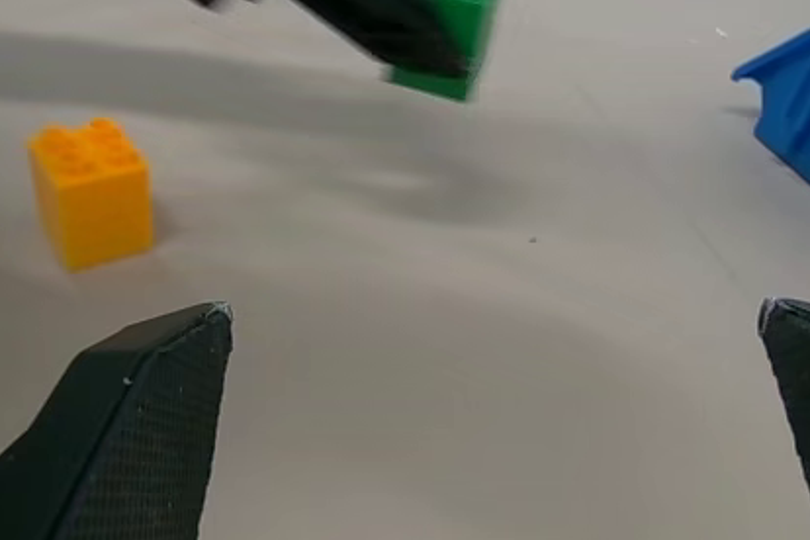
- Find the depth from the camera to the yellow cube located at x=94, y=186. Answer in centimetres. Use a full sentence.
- The z-distance from the camera to the yellow cube located at x=94, y=186 is 25.5 cm.
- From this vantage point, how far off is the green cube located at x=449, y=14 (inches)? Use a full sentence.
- From the lens, the green cube located at x=449, y=14 is about 10.6 in away.
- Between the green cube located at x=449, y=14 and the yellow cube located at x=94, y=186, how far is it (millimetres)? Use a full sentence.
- From the yellow cube located at x=94, y=186 to the green cube located at x=449, y=14 it is 132 mm.
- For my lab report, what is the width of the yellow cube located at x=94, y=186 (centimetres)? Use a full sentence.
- The span of the yellow cube located at x=94, y=186 from edge to edge is 4.0 cm.
